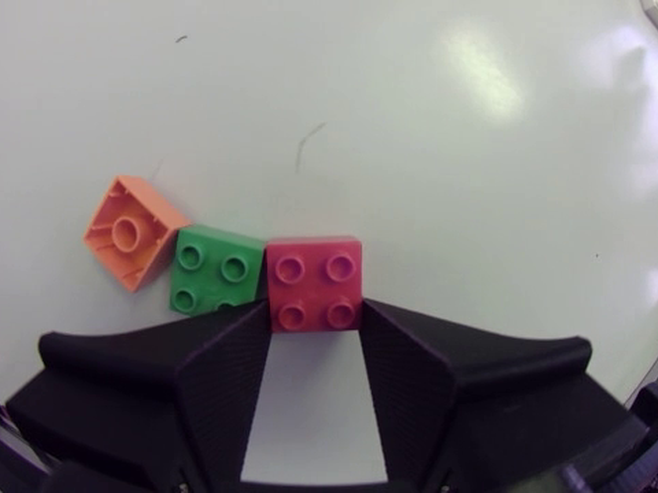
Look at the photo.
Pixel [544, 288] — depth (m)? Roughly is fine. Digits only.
0.13
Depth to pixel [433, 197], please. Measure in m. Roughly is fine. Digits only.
0.12
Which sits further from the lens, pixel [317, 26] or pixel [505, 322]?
pixel [505, 322]
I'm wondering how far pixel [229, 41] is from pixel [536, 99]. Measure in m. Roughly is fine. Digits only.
0.15
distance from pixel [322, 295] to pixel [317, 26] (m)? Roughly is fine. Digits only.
0.11
